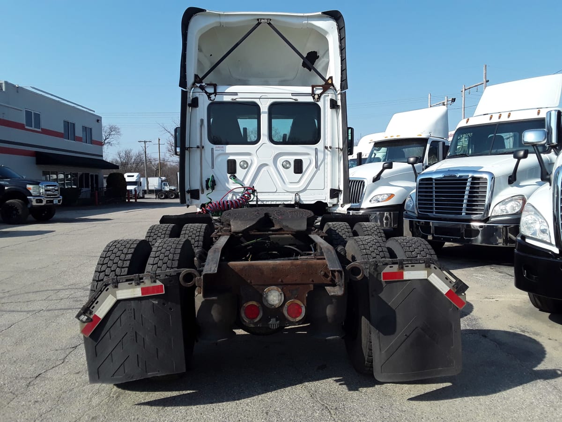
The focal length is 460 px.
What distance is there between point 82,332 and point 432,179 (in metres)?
6.72

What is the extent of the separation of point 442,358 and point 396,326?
0.40 meters

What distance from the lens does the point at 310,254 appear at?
426cm

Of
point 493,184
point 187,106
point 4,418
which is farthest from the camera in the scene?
point 493,184

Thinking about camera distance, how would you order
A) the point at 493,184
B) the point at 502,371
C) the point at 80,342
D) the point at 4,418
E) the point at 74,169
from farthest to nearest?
the point at 74,169
the point at 493,184
the point at 80,342
the point at 502,371
the point at 4,418

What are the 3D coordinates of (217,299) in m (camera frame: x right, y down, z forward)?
(-0.44, 0.62, 3.24)

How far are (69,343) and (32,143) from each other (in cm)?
2719

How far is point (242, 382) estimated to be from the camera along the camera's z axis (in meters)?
3.62

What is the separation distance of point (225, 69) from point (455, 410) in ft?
18.5

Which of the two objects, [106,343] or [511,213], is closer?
[106,343]

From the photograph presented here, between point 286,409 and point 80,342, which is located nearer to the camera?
point 286,409

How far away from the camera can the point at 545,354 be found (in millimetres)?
4164

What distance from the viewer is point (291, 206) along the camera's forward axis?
20.9 ft

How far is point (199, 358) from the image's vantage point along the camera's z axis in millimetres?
4137

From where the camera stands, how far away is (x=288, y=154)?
6352mm

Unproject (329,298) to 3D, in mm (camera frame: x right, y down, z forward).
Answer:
(347, 622, 3287)

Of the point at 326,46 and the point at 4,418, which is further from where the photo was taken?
the point at 326,46

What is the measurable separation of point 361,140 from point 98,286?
1738 cm

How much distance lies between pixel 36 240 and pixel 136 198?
26.5m

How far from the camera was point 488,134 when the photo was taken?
889 centimetres

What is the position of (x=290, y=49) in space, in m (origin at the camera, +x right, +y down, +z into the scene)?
(0.14, -2.39, 6.88)

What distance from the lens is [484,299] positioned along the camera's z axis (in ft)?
19.6

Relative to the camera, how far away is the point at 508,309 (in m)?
5.54
